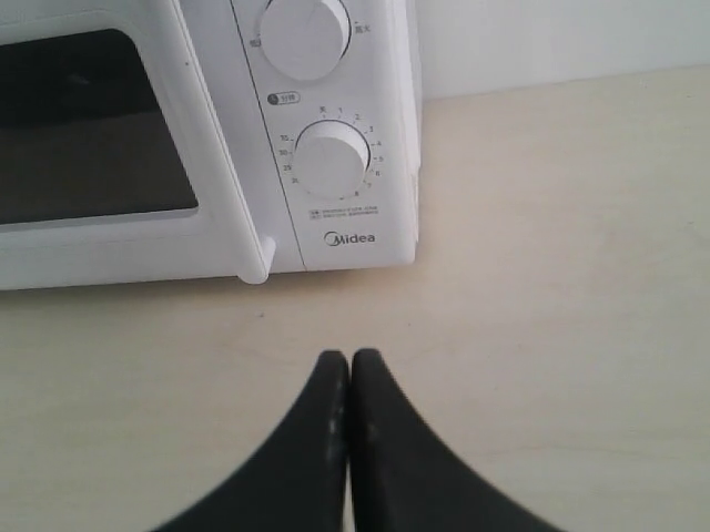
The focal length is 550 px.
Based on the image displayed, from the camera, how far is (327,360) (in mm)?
110

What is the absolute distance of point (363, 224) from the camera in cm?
36.6

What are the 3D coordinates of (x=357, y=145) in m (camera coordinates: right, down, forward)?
(0.003, -0.056, 0.318)

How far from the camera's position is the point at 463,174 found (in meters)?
0.51

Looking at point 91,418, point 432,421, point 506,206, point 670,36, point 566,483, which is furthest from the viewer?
point 670,36

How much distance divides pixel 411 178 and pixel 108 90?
0.20 metres

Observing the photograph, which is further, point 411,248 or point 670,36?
point 670,36

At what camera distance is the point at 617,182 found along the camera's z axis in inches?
17.88

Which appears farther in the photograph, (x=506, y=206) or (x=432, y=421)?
(x=506, y=206)

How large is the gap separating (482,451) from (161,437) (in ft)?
0.61

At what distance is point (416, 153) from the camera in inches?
15.76

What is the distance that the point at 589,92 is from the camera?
1.964 feet

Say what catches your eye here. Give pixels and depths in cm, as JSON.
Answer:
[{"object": "dial panel", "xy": [331, 157], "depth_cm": 32.2}]

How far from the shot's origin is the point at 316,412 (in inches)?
3.49

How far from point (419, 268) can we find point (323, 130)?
0.14 metres

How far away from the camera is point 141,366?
379 millimetres

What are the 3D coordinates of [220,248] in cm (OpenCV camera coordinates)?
(-9.2, 0.4, 37.8)

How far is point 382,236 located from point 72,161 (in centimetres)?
21.4
